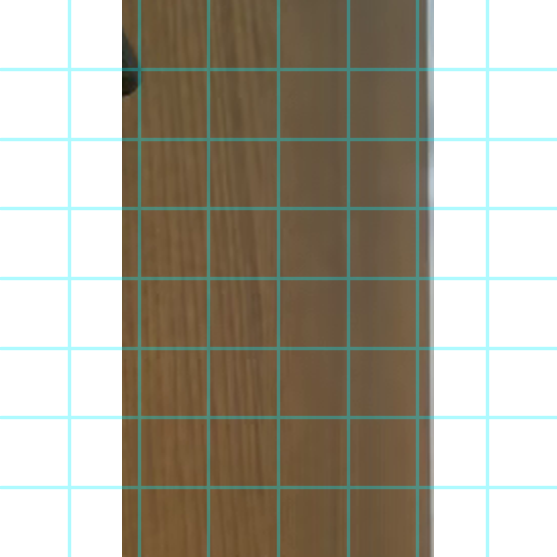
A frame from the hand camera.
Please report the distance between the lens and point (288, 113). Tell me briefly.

Its depth is about 47.5 cm.

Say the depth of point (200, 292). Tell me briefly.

Roughly 37.9 cm.

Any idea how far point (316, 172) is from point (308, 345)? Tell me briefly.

~12.4 cm

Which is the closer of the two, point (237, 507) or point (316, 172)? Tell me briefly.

Point (237, 507) is nearer.

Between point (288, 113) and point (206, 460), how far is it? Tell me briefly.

About 24.0 cm, straight-line.

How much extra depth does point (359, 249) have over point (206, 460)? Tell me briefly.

It's 17.4 cm farther away.

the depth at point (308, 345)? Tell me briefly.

Its depth is about 46.3 cm.

